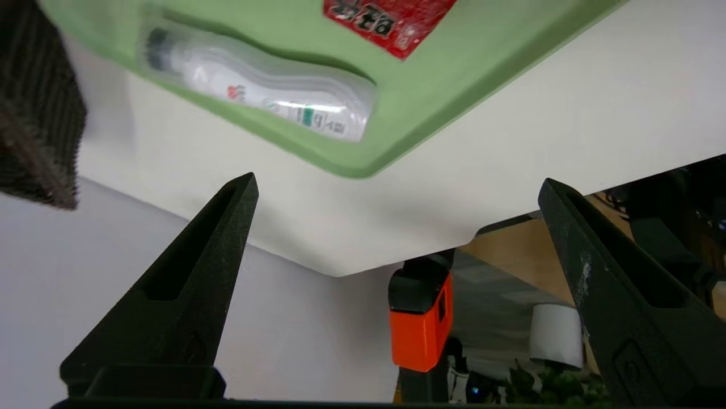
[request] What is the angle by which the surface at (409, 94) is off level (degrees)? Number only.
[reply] 0
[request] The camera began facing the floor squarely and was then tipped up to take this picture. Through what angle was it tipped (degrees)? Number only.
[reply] 65
